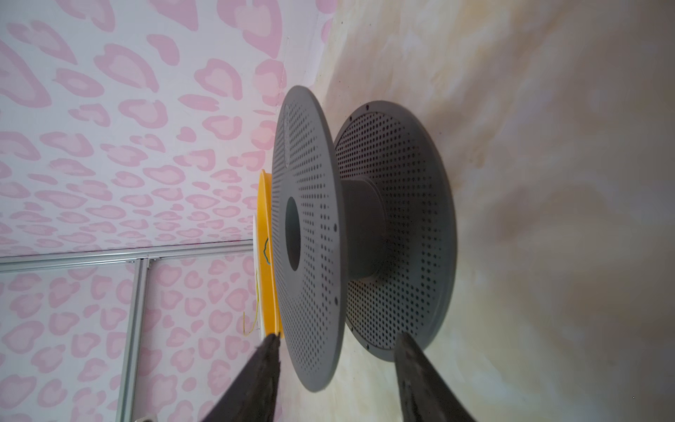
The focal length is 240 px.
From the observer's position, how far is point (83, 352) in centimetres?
64.9

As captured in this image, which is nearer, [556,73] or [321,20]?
[556,73]

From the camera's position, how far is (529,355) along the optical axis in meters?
0.094

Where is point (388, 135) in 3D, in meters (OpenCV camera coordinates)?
(0.038, -0.052, 0.169)

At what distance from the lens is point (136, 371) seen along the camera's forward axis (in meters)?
0.650

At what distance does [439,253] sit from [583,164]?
0.224ft

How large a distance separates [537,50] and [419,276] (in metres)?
0.113

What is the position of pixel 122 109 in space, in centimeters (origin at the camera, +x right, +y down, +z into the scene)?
(-32.2, -14.5, 35.6)

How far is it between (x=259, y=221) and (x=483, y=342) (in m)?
0.425

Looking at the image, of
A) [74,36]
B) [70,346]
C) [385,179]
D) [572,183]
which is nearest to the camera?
[572,183]

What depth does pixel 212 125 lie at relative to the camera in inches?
16.05

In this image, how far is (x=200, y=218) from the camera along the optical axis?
2.230ft

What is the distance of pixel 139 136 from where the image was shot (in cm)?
40.3

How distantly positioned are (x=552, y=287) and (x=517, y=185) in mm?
38

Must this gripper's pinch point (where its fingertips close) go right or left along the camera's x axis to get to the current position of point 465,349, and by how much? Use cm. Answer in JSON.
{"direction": "right", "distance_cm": 6.8}

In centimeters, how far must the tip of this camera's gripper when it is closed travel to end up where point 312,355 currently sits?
5.6

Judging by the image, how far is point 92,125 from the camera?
0.369 meters

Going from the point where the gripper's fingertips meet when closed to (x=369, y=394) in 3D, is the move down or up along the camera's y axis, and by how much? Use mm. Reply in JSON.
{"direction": "down", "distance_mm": 104}

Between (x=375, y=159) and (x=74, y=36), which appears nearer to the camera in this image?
(x=375, y=159)

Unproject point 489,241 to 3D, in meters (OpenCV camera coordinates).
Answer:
(0.071, 0.013, 0.108)

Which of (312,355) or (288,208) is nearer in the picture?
(312,355)

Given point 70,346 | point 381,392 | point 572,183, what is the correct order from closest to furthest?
point 572,183 < point 381,392 < point 70,346

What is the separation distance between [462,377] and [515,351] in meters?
0.037

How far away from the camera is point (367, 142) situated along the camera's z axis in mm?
196

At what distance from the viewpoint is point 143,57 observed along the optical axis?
0.300 metres

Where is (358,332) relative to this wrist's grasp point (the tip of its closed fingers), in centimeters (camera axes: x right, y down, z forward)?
(2.3, 5.6, 12.8)

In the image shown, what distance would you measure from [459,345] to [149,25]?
41.4 centimetres
